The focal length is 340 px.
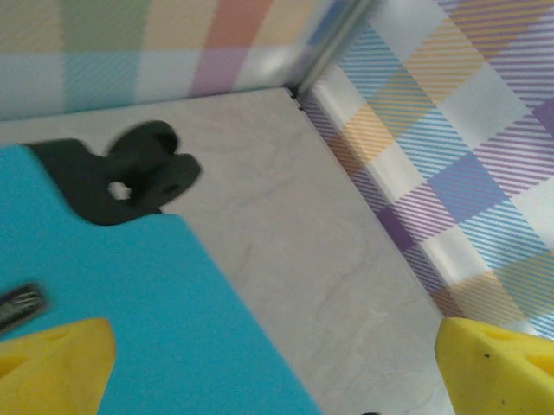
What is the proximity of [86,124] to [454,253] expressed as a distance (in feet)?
1.941

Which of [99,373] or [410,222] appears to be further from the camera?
[410,222]

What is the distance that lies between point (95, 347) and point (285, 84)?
648mm

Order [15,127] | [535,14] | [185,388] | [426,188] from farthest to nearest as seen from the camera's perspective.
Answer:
1. [426,188]
2. [535,14]
3. [15,127]
4. [185,388]

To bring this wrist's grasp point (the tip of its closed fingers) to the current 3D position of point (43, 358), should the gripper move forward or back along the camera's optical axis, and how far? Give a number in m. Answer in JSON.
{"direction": "back", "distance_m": 0.025}

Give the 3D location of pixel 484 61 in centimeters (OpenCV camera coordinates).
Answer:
(29.3, -20.3, 46.4)

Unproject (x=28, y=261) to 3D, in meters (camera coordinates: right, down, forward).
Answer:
(-0.105, 0.023, 0.145)

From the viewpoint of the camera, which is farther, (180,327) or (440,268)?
(440,268)

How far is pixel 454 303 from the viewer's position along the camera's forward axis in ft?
1.981

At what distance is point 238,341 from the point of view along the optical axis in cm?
16.9

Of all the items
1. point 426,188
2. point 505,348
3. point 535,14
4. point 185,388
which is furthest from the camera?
point 426,188

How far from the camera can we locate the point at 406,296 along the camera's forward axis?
1.746 feet

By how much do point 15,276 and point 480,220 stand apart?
585 mm

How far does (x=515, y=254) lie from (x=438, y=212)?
0.412ft

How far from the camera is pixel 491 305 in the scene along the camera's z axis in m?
0.558

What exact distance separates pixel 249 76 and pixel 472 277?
1.663 ft

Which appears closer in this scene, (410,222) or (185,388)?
(185,388)

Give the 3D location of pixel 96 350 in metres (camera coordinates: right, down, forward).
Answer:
(-0.044, 0.036, 0.085)

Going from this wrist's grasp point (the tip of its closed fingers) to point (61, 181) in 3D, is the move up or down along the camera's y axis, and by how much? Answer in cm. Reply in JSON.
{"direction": "up", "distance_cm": 4.9}

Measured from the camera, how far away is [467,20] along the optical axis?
1.525ft

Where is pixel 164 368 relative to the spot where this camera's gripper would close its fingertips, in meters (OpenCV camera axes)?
(-0.048, 0.035, 0.055)

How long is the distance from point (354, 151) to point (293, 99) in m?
0.157

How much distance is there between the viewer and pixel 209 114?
52.1 centimetres

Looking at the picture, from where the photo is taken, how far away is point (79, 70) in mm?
385

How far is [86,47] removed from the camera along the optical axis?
36.7 centimetres

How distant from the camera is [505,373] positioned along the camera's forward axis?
6.7 centimetres

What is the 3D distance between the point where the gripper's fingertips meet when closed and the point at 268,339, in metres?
0.092
